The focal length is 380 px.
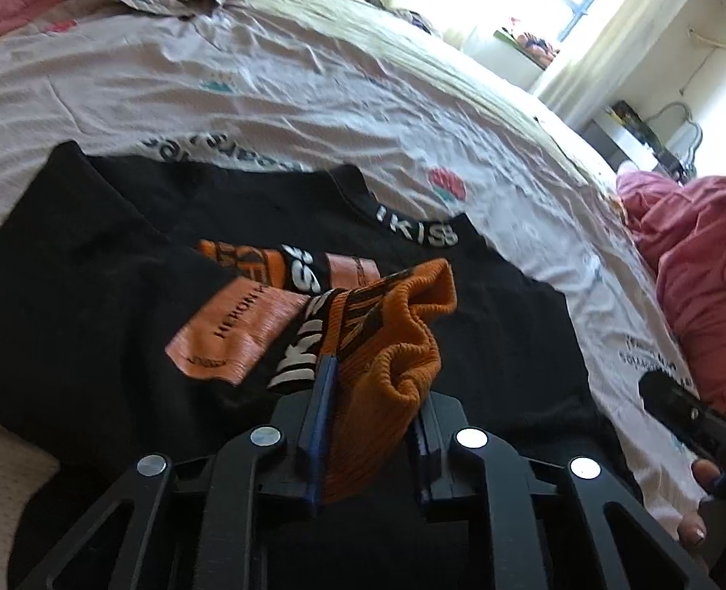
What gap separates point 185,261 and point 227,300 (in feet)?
0.108

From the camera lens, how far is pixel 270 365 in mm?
159

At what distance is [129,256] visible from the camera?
0.170m

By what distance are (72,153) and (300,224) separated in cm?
17.2

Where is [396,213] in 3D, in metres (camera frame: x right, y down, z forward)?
(0.030, -0.073, 0.329)

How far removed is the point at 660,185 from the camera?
2.891 ft

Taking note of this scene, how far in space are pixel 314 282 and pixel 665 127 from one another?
11.799ft

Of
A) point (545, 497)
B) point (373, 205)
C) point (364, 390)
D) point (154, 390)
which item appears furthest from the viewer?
point (373, 205)

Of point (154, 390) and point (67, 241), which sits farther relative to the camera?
point (67, 241)

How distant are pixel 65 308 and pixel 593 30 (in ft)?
10.892

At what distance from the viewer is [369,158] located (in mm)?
371

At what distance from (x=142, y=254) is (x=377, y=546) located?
0.184m

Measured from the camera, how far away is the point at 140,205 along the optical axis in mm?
193

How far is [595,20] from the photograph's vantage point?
191.1 cm

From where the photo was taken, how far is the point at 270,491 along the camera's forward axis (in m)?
0.066

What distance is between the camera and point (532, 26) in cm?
217.9

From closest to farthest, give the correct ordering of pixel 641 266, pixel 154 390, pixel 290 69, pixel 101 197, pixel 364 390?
1. pixel 364 390
2. pixel 154 390
3. pixel 101 197
4. pixel 290 69
5. pixel 641 266

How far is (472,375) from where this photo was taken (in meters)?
0.254

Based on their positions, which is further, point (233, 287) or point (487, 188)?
point (487, 188)

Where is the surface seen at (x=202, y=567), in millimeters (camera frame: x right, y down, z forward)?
(-25, 43, 43)

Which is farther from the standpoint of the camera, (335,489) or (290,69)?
(290,69)

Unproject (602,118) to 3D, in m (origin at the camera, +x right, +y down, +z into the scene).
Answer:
(1.992, -1.436, 2.386)

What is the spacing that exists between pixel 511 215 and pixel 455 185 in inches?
3.82
